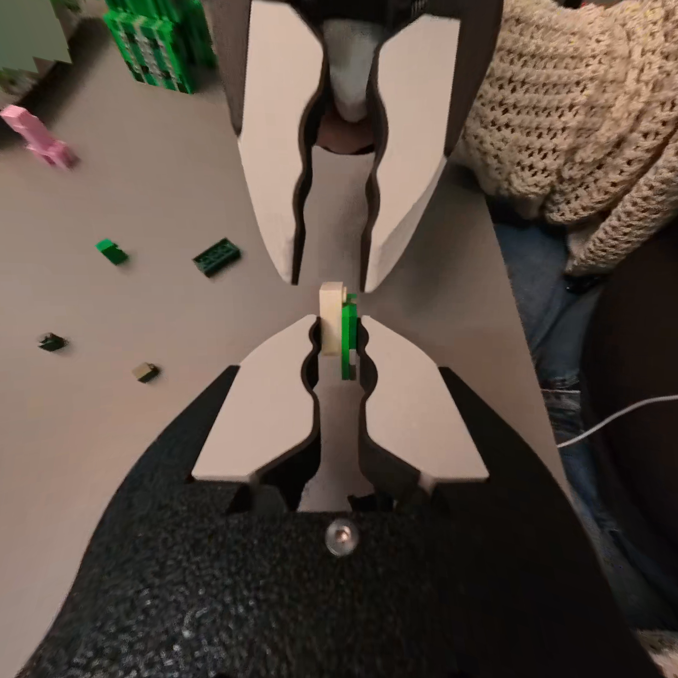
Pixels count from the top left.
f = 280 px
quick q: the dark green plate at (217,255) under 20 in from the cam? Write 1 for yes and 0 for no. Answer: 1
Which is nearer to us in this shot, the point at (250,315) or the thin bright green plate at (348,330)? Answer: the thin bright green plate at (348,330)
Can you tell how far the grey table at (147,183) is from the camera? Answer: about 25.1 cm
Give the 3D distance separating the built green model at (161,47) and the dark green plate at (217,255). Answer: about 23.2 cm
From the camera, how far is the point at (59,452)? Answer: about 16.6 cm
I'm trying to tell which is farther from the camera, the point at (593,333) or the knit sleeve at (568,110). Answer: the point at (593,333)
